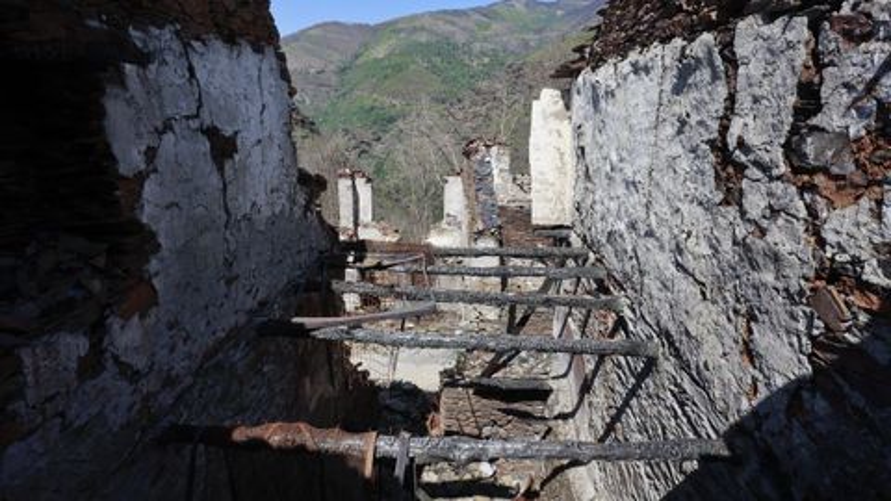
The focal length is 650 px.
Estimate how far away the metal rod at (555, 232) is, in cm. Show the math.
Edges: (532, 231), (572, 231)
Physical size: about 38.2 cm
Size in pixels = 572 - 532 = 40 px
Depth = focal length * physical size / size in pixels = 650 * 38.2 / 40 = 620.8 cm
